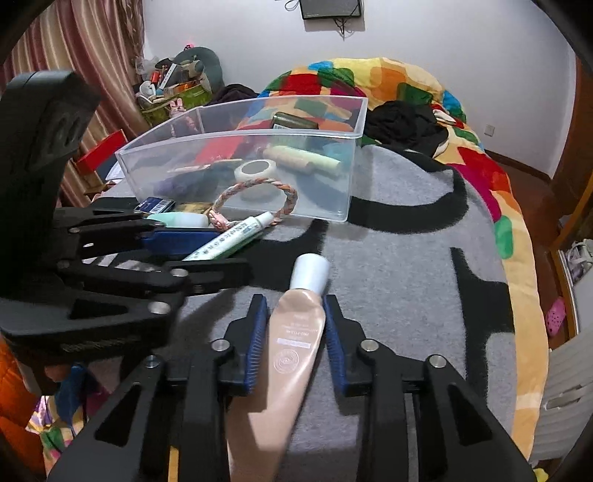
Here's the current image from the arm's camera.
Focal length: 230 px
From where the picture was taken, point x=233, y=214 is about 198 mm away.
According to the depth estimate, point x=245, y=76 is 1476 mm from the camera.
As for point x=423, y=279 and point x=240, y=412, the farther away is point x=423, y=279.
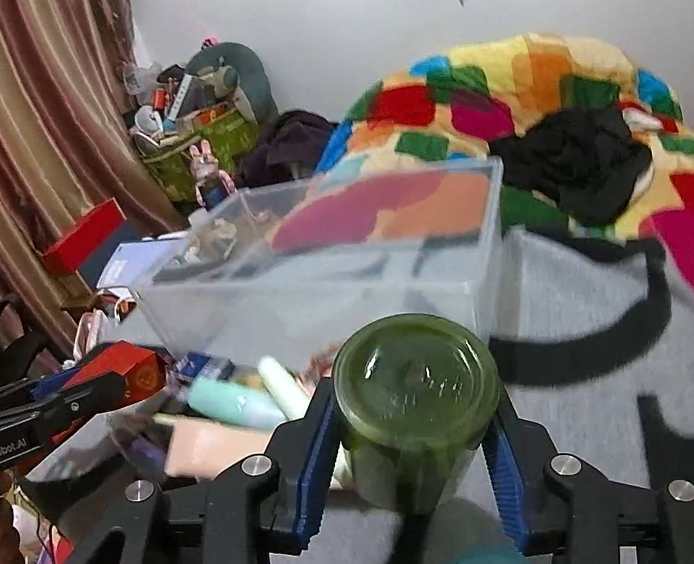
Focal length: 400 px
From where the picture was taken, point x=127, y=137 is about 1817 mm away.
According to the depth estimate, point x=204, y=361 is 291 mm from the camera.
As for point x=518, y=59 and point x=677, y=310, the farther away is point x=518, y=59.
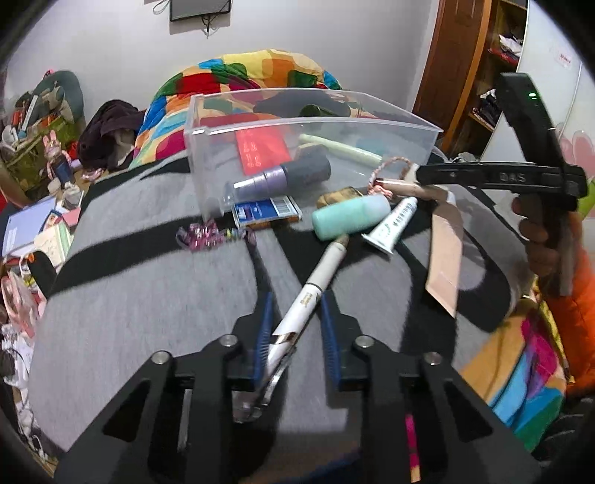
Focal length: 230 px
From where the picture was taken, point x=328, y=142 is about 171 mm away.
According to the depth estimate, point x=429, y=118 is 1821 mm from the camera.
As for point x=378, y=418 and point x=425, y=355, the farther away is point x=425, y=355.
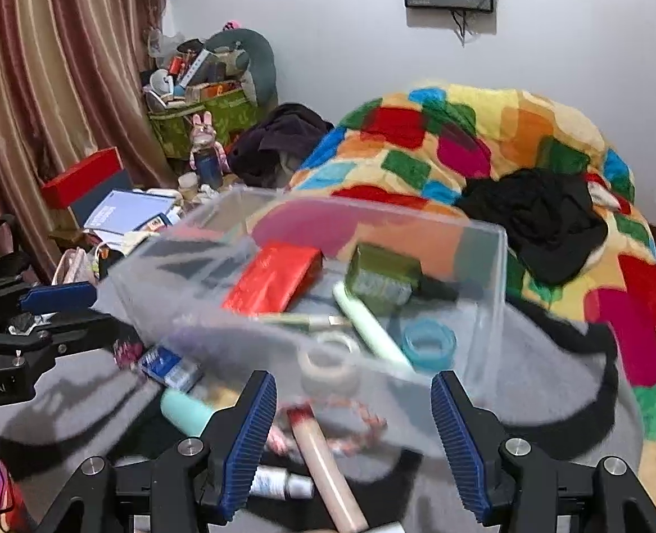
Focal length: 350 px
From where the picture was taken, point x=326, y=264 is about 335 mm away.
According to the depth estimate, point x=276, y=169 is 1037 mm from the camera.
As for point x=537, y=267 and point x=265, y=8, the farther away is point x=265, y=8.
